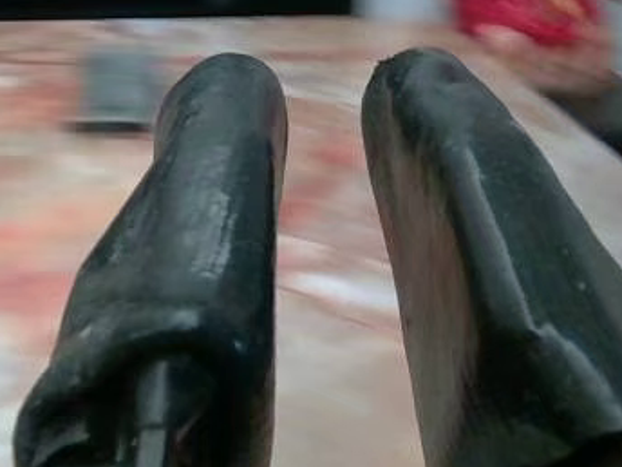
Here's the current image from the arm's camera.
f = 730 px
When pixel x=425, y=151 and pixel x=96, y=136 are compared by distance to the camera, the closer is pixel x=425, y=151.
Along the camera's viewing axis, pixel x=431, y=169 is 73 mm out.
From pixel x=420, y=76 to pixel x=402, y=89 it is 3 mm.
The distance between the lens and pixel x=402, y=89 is 86 mm.
